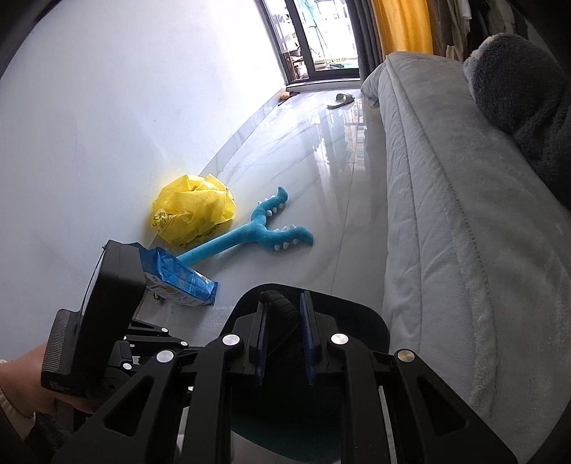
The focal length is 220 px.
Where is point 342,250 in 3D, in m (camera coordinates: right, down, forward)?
(0.172, 0.028, 0.641)

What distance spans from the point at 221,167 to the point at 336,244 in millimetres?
810

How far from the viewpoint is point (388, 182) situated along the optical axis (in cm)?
38.7

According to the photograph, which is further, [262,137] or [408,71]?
[262,137]

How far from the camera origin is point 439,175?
0.166m

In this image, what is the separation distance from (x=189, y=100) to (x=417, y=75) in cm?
97.4

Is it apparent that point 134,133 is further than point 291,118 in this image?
No

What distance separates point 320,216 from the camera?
2.441ft

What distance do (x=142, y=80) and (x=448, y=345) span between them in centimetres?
110.6

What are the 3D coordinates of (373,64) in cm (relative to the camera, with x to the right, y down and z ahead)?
(65.6, -130.1, 112.6)

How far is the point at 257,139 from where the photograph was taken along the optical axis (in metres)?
1.253

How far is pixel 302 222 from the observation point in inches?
29.44

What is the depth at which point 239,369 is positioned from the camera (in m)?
0.066

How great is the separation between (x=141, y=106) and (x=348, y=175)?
90.4 cm

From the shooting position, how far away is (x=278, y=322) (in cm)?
11.0

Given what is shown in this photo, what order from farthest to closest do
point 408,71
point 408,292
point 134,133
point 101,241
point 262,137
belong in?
1. point 262,137
2. point 134,133
3. point 101,241
4. point 408,71
5. point 408,292

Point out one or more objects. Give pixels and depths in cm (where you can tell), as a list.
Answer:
- crumpled yellow bag [193, 214]: 74.8 cm
- dark blanket [518, 89]
- pale quilt [446, 214]: 14.4 cm
- slipper [341, 100]: 129.6 cm
- teal plush toy [250, 236]: 72.0 cm

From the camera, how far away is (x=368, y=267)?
0.582 m
